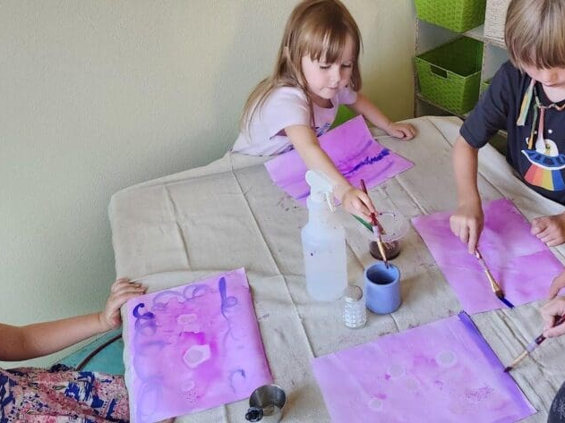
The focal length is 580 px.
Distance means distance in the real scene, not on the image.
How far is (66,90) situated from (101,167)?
214mm

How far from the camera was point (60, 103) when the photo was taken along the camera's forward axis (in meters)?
1.38

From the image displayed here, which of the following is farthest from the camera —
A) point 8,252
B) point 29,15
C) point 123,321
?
point 8,252

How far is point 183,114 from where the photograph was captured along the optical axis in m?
1.54

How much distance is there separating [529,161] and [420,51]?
28.7 inches

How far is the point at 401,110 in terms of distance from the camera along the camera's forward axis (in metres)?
1.95

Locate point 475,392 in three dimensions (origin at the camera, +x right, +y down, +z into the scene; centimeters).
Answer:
(27, 26, 81)

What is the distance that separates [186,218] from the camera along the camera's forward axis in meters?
1.27

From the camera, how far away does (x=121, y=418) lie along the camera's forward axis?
1.10 m

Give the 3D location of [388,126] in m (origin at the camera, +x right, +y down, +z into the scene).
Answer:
(0.27, -0.22, 1.49)

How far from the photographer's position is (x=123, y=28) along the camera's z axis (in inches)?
53.6

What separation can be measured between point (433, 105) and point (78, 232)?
3.89 ft

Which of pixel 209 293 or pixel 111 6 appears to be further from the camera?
pixel 111 6

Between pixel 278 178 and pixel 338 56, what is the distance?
309mm

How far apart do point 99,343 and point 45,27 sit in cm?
79

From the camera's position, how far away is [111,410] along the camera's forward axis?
110cm

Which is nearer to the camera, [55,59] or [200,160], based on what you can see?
[55,59]

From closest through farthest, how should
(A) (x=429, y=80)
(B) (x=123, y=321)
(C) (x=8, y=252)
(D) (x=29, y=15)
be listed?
(B) (x=123, y=321) < (D) (x=29, y=15) < (C) (x=8, y=252) < (A) (x=429, y=80)

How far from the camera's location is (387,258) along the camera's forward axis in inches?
42.0

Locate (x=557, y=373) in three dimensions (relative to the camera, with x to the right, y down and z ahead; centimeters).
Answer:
(40, 24, 82)

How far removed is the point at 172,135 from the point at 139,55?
0.75 feet

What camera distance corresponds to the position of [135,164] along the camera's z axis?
155 cm

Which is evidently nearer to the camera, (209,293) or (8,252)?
(209,293)
